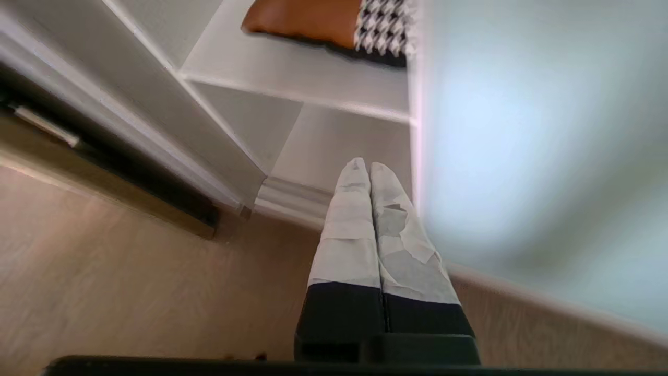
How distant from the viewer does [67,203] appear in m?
1.284

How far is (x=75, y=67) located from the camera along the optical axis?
0.480 metres

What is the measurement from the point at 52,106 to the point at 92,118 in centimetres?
5.9

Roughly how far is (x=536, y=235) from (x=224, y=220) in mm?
923

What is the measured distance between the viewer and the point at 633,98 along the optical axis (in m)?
0.201

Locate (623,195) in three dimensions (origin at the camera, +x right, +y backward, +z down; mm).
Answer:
(254, -291, 6)

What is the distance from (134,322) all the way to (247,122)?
731 mm

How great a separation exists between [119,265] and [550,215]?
1.254 metres

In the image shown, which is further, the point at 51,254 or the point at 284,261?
the point at 51,254

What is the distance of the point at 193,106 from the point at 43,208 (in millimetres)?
1064

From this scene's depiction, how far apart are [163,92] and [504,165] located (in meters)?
0.580

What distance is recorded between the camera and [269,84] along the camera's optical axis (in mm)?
567

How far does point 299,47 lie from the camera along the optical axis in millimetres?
585

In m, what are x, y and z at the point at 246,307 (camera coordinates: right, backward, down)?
(-0.259, -0.989, 0.348)

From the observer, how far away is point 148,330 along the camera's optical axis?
1023 millimetres

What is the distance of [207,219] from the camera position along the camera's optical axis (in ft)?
3.526

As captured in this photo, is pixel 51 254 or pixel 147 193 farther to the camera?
pixel 51 254

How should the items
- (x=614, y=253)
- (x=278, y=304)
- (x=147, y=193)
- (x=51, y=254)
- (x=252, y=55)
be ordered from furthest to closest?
(x=51, y=254)
(x=278, y=304)
(x=147, y=193)
(x=252, y=55)
(x=614, y=253)

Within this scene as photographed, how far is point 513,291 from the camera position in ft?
2.652

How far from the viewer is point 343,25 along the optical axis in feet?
1.524

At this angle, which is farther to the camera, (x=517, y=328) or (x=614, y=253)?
(x=517, y=328)

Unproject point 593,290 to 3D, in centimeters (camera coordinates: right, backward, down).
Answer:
(44.8, -57.4, 17.5)

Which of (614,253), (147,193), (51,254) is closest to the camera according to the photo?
(614,253)
